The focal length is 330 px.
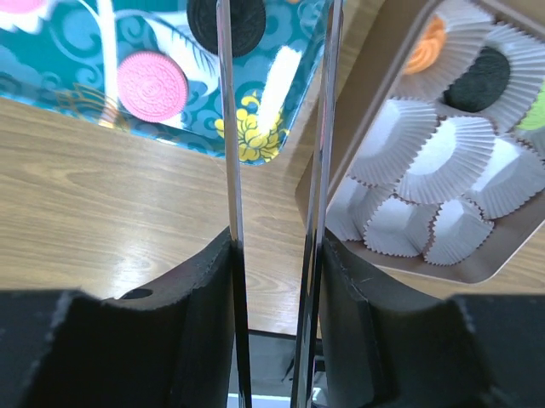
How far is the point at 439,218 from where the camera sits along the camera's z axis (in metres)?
0.32

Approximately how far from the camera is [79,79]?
8.27 inches

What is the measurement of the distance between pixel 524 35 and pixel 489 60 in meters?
0.02

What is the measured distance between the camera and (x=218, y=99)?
23.0 cm

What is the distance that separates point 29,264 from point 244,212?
196mm

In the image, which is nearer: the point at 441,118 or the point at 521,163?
the point at 441,118

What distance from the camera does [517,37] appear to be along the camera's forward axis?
0.21m

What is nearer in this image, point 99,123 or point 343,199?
point 99,123

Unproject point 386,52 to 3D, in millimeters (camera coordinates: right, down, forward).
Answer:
(65, -90, 194)

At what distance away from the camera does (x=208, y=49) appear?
0.669 feet

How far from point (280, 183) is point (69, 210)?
0.17m

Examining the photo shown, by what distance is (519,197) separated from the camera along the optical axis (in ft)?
0.92

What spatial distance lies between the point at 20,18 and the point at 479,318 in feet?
0.84

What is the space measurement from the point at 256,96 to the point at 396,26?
0.318ft

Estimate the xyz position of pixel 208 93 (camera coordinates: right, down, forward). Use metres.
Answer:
(-0.046, -0.077, 0.226)

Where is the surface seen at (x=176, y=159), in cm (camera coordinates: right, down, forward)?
(-7.6, -3.5, 25.4)

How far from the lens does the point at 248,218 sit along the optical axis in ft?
0.97

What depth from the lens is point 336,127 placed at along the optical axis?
23.7cm

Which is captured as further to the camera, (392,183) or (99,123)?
(392,183)

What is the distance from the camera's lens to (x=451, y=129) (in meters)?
0.26

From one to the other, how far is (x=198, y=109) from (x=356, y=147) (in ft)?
0.36

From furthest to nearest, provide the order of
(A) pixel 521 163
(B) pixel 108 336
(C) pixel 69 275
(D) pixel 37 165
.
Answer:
1. (C) pixel 69 275
2. (A) pixel 521 163
3. (D) pixel 37 165
4. (B) pixel 108 336

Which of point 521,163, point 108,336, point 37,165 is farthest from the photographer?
point 521,163
